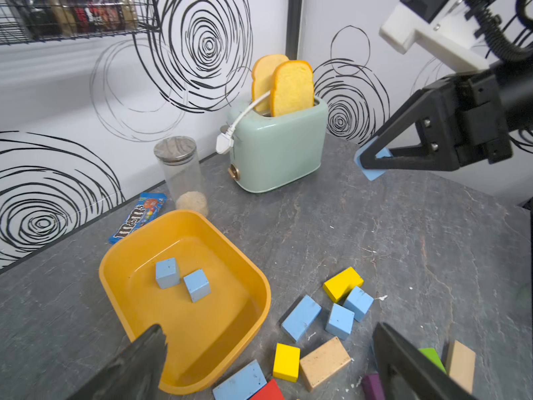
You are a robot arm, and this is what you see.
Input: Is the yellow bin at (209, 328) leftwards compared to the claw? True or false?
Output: True
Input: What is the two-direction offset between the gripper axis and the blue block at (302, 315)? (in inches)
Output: 2 to the right, 8 down
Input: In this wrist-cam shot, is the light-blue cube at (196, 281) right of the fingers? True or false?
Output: False
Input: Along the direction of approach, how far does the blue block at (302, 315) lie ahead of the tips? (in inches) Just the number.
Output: 6
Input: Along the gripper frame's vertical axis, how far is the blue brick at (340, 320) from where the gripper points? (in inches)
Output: 7 down
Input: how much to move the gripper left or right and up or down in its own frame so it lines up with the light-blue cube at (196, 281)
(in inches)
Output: 4 to the left, 7 down
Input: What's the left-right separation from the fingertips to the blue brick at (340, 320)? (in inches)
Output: 4 to the right
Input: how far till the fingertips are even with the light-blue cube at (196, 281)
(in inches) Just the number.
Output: 8
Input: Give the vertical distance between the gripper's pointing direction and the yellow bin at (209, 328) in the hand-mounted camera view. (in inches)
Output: 8 down
